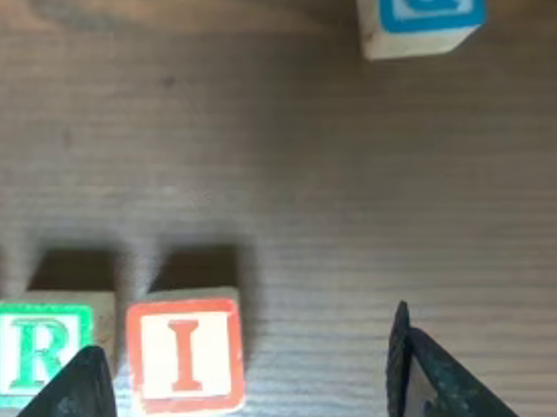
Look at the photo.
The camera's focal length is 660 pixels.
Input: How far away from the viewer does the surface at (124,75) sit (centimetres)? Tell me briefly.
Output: The camera is separated from the surface at (124,75) by 21.1 centimetres.
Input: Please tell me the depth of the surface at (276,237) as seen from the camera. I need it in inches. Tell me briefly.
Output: The surface at (276,237) has a depth from the camera of 8.4 inches.
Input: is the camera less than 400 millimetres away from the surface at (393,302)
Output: Yes
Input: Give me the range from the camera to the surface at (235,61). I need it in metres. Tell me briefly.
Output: The surface at (235,61) is at a depth of 0.213 metres.
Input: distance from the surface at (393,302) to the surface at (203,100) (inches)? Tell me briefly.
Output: Measured point to point, the surface at (393,302) and the surface at (203,100) are 3.5 inches apart.
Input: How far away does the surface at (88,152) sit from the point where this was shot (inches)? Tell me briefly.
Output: Relative to the camera, the surface at (88,152) sits at a depth of 8.3 inches.
